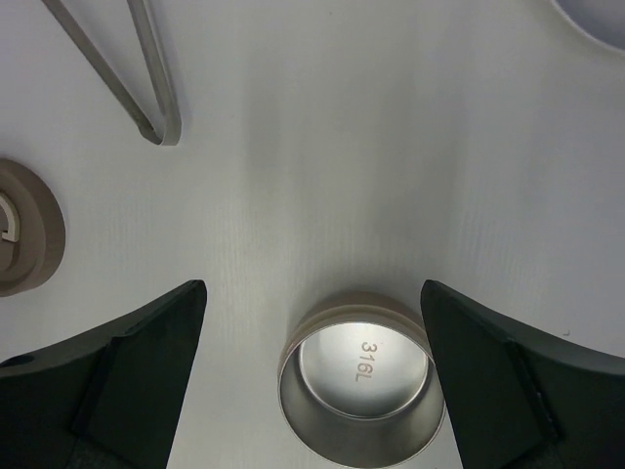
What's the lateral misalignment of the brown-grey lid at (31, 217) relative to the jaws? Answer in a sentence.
The sideways correction needed to align the end effector with the brown-grey lid at (31, 217) is 228 millimetres to the left.

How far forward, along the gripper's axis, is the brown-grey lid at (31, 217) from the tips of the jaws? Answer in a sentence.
The approach-axis offset between the TCP and the brown-grey lid at (31, 217) is 130 millimetres.

